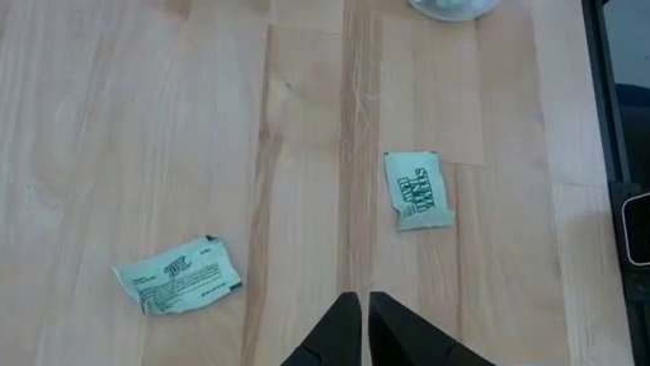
Projected onto the approach axis, the distance from the fingertips to the pale green Stevia packet located at (180,280) comes to 86 millimeters.
Measured against the claw, the pale green Stevia packet located at (180,280) lies left.
